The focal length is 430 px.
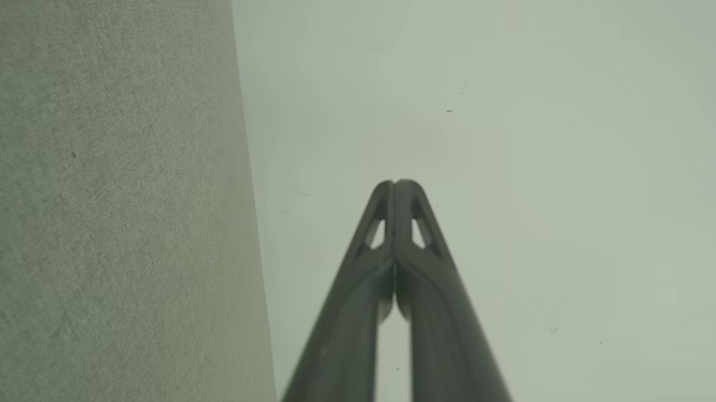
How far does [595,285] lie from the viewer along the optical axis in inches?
25.21

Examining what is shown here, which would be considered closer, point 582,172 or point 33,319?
point 33,319

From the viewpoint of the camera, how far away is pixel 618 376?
0.722 metres

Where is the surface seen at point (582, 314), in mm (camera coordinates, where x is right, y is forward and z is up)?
(353, 672, -179)

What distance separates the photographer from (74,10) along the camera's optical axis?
0.164 m

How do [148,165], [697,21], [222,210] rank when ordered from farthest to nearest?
[697,21], [222,210], [148,165]

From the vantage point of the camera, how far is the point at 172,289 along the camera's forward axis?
267 millimetres

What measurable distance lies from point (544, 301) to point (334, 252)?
0.340 metres

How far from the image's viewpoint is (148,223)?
23.3 centimetres

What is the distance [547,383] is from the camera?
0.751 metres

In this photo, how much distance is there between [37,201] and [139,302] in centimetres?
8.8

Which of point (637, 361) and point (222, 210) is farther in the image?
point (637, 361)

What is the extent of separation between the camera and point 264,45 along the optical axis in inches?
20.98

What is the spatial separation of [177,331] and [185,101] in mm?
141

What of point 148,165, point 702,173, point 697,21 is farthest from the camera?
point 702,173

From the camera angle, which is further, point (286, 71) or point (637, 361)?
point (637, 361)

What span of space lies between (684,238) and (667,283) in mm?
84

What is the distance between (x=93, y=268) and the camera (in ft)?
0.653

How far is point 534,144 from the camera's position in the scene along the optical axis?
1.831 feet

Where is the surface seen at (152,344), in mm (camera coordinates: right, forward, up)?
(-113, 254, -79)

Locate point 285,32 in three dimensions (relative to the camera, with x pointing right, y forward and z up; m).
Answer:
(-0.090, 0.519, 0.210)

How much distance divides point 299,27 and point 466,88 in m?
0.224

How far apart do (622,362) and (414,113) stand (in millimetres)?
545
